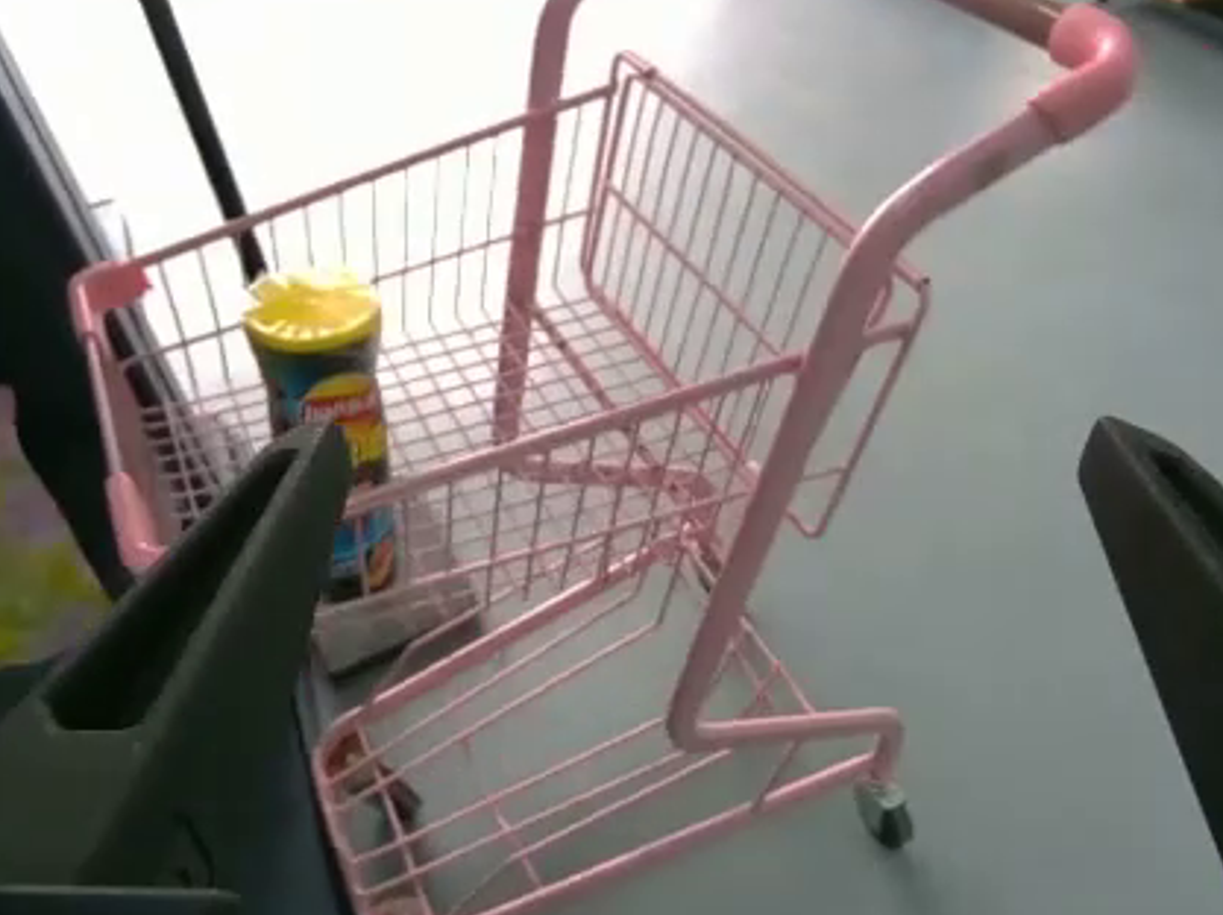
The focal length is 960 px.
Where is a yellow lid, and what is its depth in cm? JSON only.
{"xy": [318, 306], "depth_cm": 49.0}
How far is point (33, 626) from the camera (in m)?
0.685
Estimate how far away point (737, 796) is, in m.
1.187
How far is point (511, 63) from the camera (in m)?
2.694
